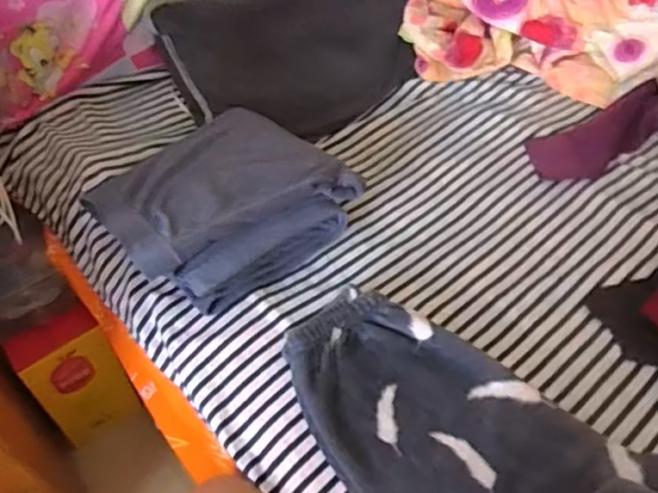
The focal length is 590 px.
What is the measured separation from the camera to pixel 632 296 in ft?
2.746

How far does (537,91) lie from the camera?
1.129m

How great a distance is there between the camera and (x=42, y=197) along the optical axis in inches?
35.97

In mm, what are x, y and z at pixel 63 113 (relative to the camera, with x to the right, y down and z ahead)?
(-459, -231, 985)

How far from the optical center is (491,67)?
115.7 centimetres

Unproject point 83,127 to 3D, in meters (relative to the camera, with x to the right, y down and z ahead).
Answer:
(-0.424, -0.205, 0.986)

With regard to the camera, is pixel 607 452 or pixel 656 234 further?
pixel 656 234

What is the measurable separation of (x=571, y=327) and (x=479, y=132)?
0.415 m

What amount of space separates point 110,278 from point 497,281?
0.545m

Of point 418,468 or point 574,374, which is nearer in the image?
point 418,468

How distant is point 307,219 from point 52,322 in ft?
1.466

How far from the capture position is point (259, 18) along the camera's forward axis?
3.389 ft

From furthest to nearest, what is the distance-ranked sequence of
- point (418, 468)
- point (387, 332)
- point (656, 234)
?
point (656, 234) → point (387, 332) → point (418, 468)

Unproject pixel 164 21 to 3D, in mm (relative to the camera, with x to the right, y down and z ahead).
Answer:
(-288, -392, 1004)

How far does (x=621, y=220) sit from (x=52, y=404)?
3.134ft

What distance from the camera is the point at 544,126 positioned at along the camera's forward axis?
106.5 cm

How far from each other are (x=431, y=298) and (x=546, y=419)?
0.212m

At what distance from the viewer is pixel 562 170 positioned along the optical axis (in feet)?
3.283

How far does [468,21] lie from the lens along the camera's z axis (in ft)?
3.799

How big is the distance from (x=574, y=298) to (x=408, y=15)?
58.8 cm

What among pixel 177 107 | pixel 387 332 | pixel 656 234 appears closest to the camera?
pixel 387 332

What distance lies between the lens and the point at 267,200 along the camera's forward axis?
765 millimetres

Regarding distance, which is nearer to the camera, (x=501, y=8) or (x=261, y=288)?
(x=261, y=288)
